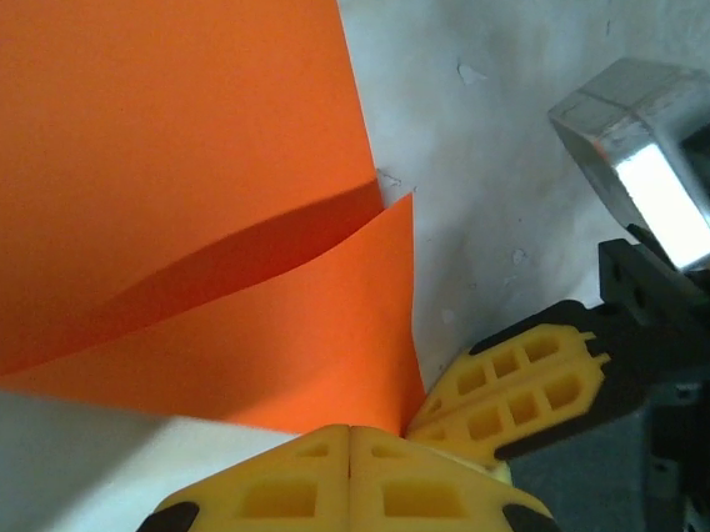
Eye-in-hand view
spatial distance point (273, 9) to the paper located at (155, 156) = 43 mm
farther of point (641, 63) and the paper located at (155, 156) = Point (641, 63)
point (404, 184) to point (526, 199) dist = 73 mm
